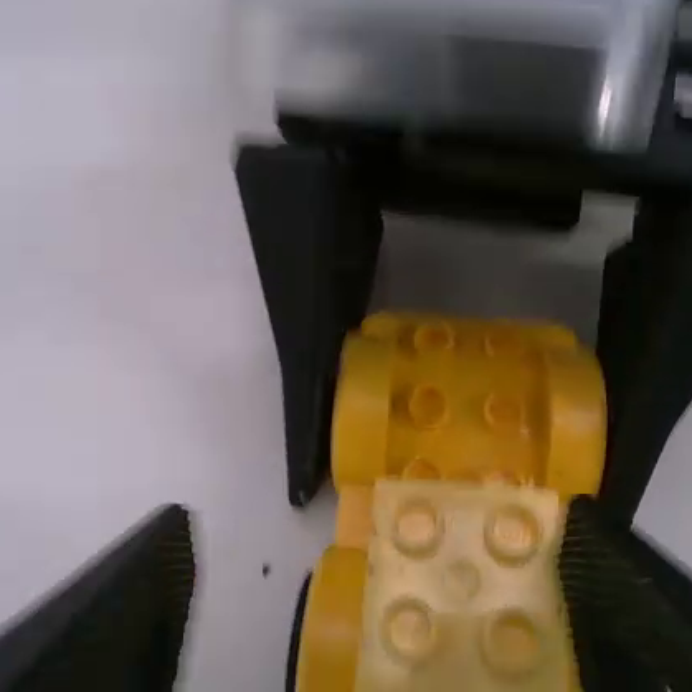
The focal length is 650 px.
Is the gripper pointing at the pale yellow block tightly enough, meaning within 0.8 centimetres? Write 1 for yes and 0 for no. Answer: 0
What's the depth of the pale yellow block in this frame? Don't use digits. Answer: ten centimetres
